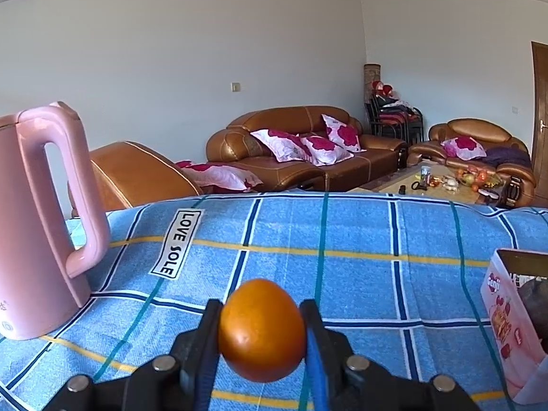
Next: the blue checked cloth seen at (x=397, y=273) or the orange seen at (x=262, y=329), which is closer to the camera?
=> The orange.
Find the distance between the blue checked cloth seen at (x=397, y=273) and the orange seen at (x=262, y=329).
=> 0.211 meters.
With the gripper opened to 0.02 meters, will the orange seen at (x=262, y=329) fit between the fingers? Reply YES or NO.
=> NO.
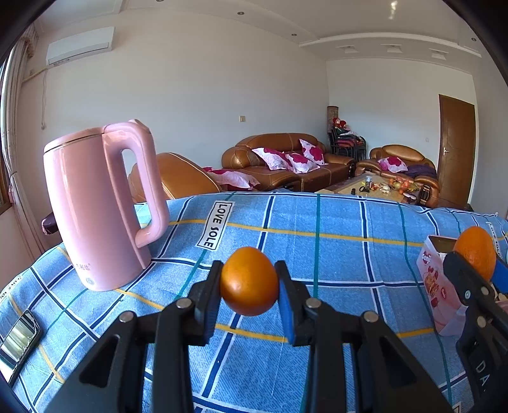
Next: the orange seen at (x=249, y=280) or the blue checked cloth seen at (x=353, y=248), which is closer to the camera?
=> The orange.
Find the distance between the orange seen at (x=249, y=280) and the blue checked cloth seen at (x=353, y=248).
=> 0.213 meters.
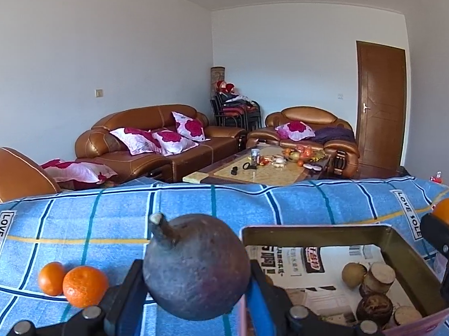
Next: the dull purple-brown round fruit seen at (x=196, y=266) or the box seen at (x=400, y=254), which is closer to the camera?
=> The dull purple-brown round fruit.
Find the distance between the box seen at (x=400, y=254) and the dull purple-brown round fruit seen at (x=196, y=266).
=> 0.267 meters.
